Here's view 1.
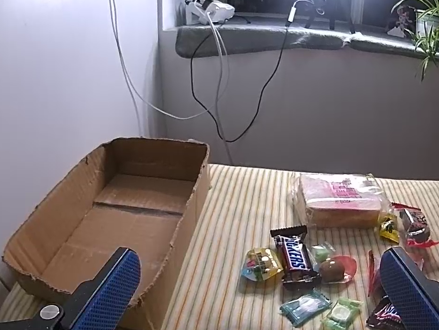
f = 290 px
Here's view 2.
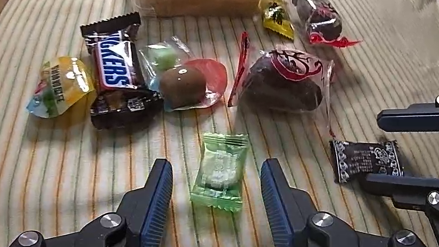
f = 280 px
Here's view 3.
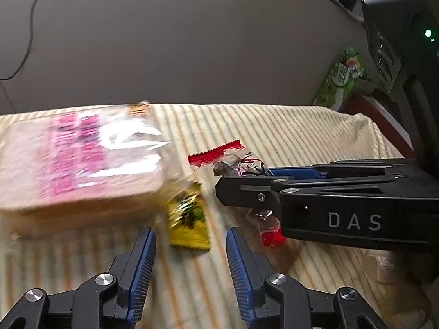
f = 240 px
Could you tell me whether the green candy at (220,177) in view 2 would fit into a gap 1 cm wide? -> no
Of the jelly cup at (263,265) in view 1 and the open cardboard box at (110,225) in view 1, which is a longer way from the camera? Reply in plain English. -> Looks like the open cardboard box.
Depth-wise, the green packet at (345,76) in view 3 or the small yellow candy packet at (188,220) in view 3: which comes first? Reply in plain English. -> The small yellow candy packet is nearer the lens.
